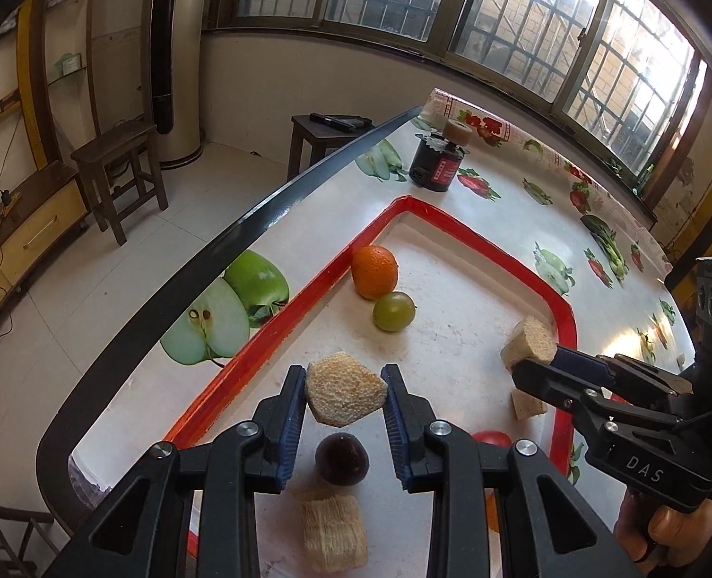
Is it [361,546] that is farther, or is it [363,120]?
[363,120]

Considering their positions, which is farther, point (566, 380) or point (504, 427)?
point (504, 427)

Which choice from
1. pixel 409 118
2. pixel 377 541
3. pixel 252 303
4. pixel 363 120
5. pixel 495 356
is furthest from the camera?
pixel 363 120

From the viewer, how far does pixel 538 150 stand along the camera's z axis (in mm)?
448

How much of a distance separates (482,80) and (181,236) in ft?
5.076

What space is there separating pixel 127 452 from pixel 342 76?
1.580 meters

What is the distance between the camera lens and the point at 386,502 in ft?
0.406

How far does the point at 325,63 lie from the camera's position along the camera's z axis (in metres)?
1.143

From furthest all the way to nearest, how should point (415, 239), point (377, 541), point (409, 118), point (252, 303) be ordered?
point (409, 118) → point (415, 239) → point (252, 303) → point (377, 541)

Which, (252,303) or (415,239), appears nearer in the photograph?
(252,303)

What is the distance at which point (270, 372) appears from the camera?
0.157 metres

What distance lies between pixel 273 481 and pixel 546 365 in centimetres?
13.9

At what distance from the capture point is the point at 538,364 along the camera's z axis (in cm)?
12.9

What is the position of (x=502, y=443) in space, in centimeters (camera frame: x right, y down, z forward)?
(8.3, 8.5, 13.1)

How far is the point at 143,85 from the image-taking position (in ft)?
3.316

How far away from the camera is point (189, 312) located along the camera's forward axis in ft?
0.491

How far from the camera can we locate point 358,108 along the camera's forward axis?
1285mm

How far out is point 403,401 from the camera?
9.2 cm

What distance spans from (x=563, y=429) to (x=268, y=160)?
1.918 metres

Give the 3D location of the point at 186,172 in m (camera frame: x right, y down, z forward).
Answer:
(-1.012, -0.715, 1.446)

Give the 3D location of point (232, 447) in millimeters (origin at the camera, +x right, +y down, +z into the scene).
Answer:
(-33, 43, 65)

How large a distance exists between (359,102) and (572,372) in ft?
4.916

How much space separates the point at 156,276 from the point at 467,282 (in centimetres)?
117.7
